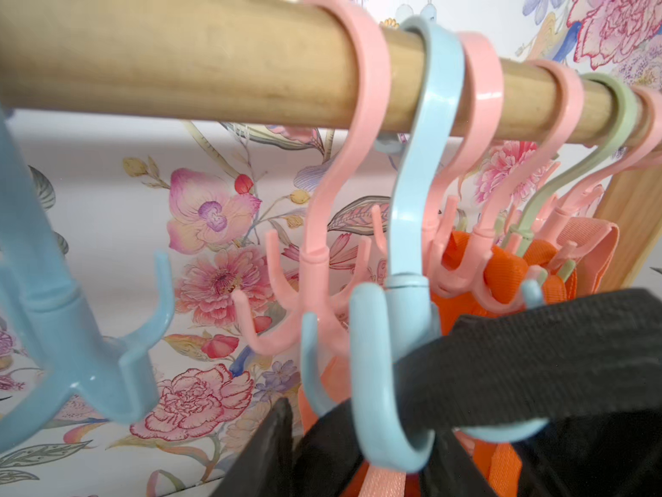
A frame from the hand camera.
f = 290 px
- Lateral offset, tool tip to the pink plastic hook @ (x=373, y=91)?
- About 0.005 meters to the right, I think.
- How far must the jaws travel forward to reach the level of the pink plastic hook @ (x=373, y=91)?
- Estimated 0.019 meters.
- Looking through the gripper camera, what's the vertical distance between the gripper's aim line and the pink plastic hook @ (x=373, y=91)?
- That's 0.089 meters up, gripper frame.
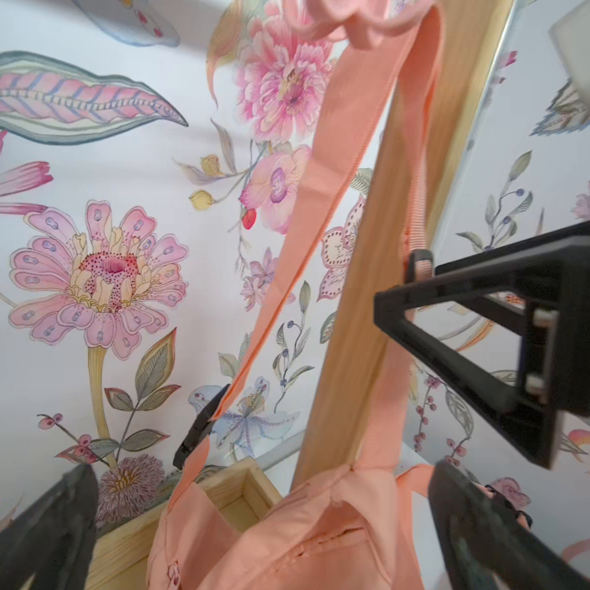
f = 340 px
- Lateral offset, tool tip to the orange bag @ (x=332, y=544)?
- About 0.048 meters to the right, I think.
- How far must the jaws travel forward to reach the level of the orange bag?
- Estimated 0.077 meters.
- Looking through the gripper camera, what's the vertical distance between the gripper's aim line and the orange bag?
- That's 0.173 meters down, gripper frame.
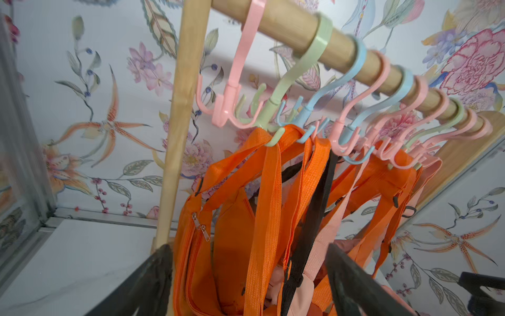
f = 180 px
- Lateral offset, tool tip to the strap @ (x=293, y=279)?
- About 0.067 meters to the right, I think.
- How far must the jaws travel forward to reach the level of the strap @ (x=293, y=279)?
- Estimated 0.098 meters.
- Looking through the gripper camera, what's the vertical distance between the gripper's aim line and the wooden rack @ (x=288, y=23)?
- That's 0.111 meters up, gripper frame.
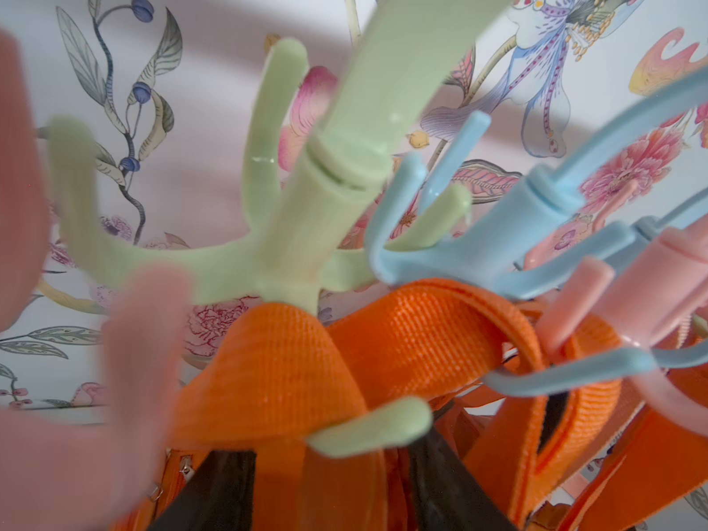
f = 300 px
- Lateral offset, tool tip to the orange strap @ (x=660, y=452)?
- About 0.191 meters to the right, I think.
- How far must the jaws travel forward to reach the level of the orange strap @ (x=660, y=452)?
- Estimated 0.045 meters.
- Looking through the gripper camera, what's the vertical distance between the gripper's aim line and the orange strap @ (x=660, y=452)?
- That's 0.085 meters down, gripper frame.
